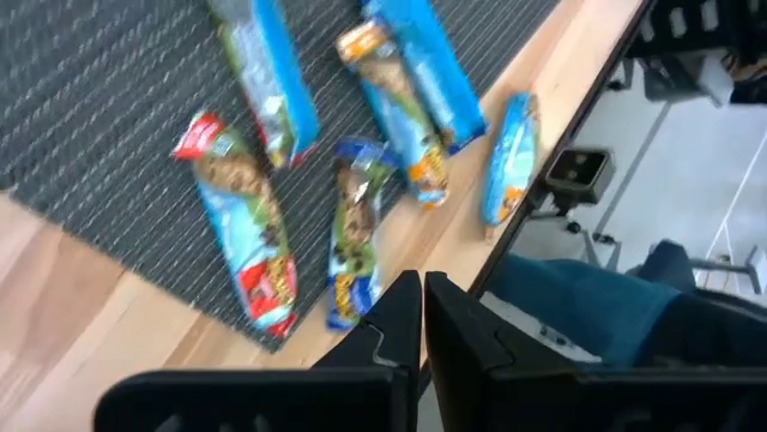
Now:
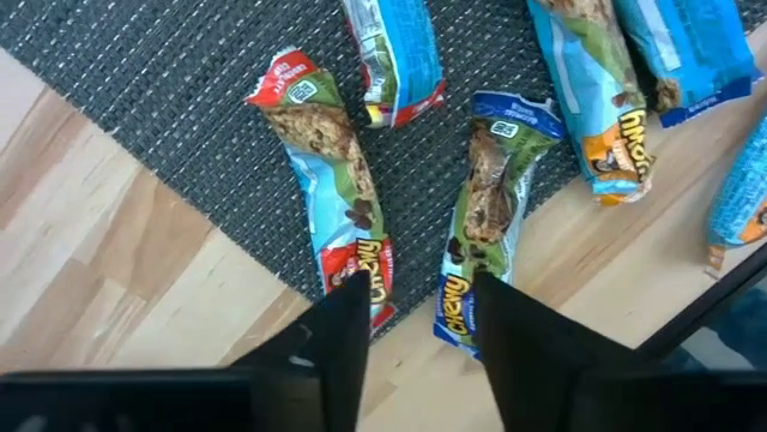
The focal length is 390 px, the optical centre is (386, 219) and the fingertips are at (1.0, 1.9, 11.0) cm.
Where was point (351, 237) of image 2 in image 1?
[262, 256]
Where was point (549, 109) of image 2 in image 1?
[387, 150]
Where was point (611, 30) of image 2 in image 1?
[415, 101]
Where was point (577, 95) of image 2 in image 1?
[400, 140]
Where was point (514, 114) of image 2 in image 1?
[367, 154]
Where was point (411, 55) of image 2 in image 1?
[301, 116]
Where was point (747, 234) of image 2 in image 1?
[501, 216]
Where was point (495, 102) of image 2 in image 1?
[352, 147]
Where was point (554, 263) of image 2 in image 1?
[403, 253]
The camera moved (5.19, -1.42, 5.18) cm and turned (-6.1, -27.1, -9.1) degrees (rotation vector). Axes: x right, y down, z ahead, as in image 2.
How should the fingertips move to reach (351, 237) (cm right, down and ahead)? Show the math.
Match in image 1: (262, 256)
Lens distortion: small
With the camera's turn undone = (262, 256) rotated by (6.1, 27.1, 9.1) degrees = (450, 208)
Parallax in x = 450 − 351 = 99 px
Pixels from centre = 450 − 386 = 64 px
Depth = (focal length × move right − pixels from centre × move ahead) ÷ parallax = (390 × 5.19 − 64 × 5.18) ÷ 99 = (2024.1 − 331.52) ÷ 99 = 1692.58 ÷ 99 = 17.1 cm
Right of the camera = (x − centre x) × depth ÷ focal length = (351 − 386) × 17.1 ÷ 390 = -1.5 cm
Down from the camera = (y − centre y) × depth ÷ focal length = (237 − 219) × 17.1 ÷ 390 = 0.8 cm
Offset = (right, down, depth) − fingertips = (-1.5, 0.8, 17.1) − (1.0, 1.9, 11.0) = (-2.5, -1.1, 6.1) cm
If I closed now, would that point be between the fingertips? no
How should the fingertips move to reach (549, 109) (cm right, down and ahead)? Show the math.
Match in image 1: (387, 150)
Lens distortion: small
With the camera's turn undone = (387, 150) rotated by (6.1, 27.1, 9.1) degrees = (606, 111)
Parallax in x = 606 − 549 = 57 px
Pixels from centre = 606 − 386 = 220 px
Depth = (focal length × move right − pixels from centre × move ahead) ÷ parallax = (390 × 5.19 − 220 × 5.18) ÷ 57 = (2024.1 − 1139.6) ÷ 57 = 884.5 ÷ 57 = 15.5 cm
Right of the camera = (x − centre x) × depth ÷ focal length = (549 − 386) × 15.5 ÷ 390 = 6.5 cm
Down from the camera = (y − centre y) × depth ÷ focal length = (109 − 219) × 15.5 ÷ 390 = -4.4 cm
Offset = (right, down, depth) − fingertips = (6.5, -4.4, 15.5) − (1.0, 1.9, 11.0) = (5.5, -6.3, 4.5) cm
If I closed now, would that point be between the fingertips? no
